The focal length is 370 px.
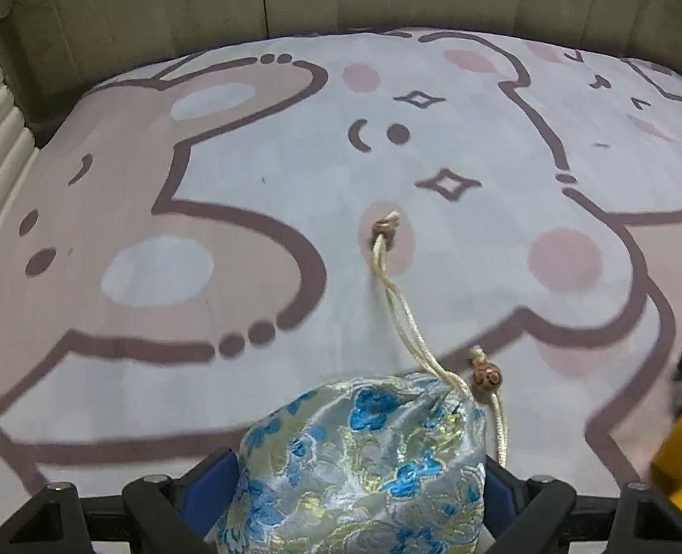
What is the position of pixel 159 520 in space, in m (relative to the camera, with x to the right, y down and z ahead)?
(-0.047, 0.061, 0.071)

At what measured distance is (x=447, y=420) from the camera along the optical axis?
0.358 ft

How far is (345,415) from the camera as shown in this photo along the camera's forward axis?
11.4 cm

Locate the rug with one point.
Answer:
(232, 189)

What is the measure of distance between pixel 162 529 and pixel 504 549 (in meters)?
0.082

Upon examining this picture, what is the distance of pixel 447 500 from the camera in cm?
9.7

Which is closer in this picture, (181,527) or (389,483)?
(181,527)

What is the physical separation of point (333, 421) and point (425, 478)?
3.5 cm

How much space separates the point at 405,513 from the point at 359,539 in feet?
0.055

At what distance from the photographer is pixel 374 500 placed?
0.322ft

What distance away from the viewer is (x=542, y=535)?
0.208ft

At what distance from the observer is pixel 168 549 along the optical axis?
0.059 meters

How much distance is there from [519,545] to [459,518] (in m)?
0.038

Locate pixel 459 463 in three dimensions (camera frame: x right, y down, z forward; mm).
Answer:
(37, 57, 100)

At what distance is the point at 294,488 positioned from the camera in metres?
0.103

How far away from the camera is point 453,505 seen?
97mm

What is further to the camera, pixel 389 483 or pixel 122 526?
pixel 389 483
